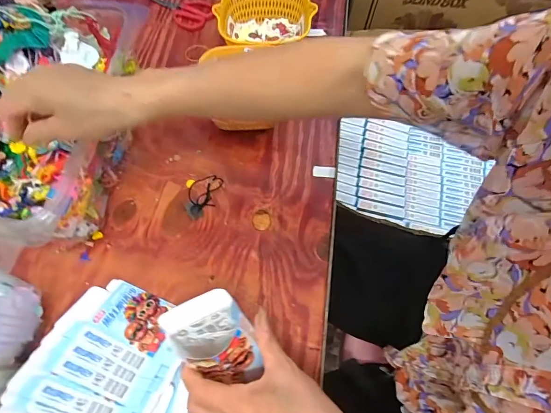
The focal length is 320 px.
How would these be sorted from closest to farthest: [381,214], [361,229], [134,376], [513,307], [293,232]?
[513,307], [134,376], [293,232], [361,229], [381,214]

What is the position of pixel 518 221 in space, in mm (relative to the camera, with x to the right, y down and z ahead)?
(162, 11, 227)

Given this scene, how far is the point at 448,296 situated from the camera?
312 mm

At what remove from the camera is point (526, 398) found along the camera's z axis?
234 mm

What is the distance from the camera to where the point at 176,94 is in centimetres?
29.6

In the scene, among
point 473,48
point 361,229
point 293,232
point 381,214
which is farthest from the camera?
point 381,214

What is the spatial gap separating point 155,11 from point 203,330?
0.611 meters

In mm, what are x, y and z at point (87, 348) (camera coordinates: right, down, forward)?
(-205, 155, 336)

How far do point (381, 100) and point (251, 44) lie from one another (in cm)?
27.0

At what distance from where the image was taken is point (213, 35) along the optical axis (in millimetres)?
596

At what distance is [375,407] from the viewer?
447mm

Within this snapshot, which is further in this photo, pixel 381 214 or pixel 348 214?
pixel 381 214

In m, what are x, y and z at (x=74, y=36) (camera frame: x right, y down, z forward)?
(-0.259, -0.218, 0.408)

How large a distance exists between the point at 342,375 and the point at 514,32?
462mm

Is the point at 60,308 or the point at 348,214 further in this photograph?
the point at 348,214

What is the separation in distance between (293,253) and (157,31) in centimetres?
49.0

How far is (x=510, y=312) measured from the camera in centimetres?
26.1

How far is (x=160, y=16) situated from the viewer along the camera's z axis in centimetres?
61.2

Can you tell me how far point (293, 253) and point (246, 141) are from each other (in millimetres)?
186

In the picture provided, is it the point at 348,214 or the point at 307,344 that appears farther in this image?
the point at 348,214

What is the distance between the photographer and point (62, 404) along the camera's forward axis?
30.3cm

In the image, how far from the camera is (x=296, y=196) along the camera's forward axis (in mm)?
459
